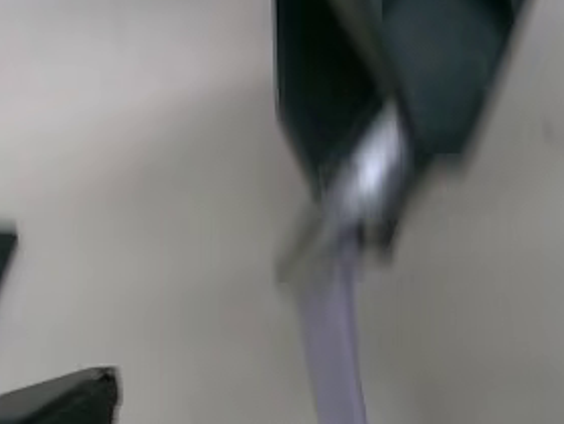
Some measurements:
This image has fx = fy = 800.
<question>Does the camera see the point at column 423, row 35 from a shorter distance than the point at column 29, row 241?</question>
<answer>Yes</answer>
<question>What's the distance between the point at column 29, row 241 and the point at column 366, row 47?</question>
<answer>Around 16.0 centimetres</answer>
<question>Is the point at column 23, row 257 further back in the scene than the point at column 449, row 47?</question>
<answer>Yes</answer>
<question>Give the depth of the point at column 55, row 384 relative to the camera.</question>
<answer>Around 9.0 centimetres</answer>
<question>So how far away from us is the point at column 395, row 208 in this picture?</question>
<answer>Around 10.3 centimetres</answer>
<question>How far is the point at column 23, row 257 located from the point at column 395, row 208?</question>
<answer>Around 15.8 centimetres</answer>
